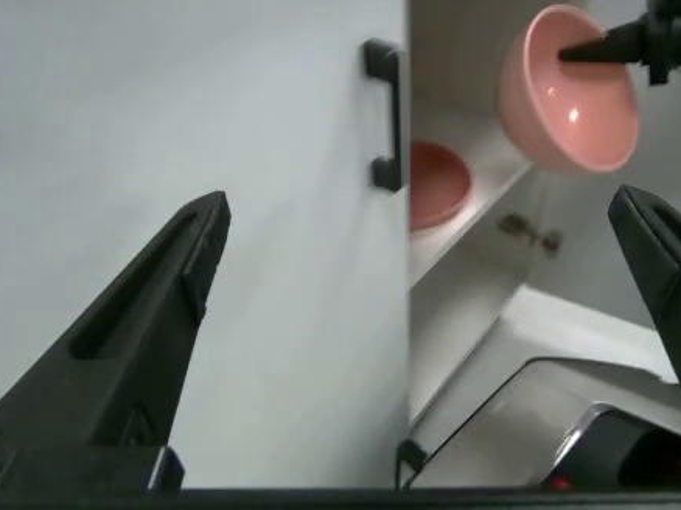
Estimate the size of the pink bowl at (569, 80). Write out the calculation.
Physical size ≈ 14.8 cm
Opposite edges: (569, 6), (569, 170)
Size in the image = 170 − 6 = 164 px
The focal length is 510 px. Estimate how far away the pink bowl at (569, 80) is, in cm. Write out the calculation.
Distance from the camera = focal length × physical size / size in the image = 510 × 14.8 / 164 = 46.0 cm
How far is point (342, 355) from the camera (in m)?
0.391
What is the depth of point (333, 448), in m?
0.444
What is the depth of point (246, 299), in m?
0.270
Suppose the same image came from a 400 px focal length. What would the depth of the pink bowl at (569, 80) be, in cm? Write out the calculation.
Distance from the camera = focal length × physical size / size in the image = 400 × 14.8 / 164 = 36.1 cm
